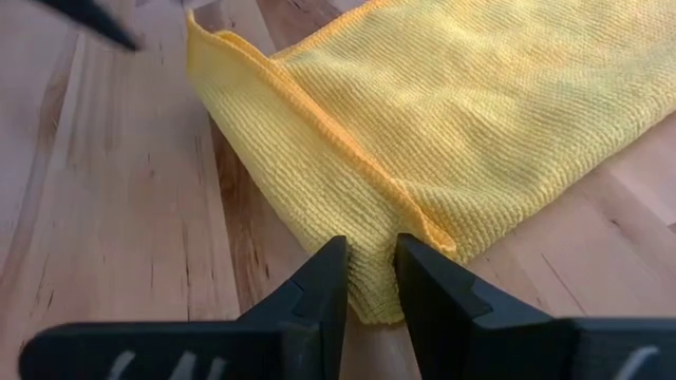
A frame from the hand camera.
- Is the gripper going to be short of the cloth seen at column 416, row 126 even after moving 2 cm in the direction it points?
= yes
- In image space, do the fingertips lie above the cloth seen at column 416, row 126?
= no
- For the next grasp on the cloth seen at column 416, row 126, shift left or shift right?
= right
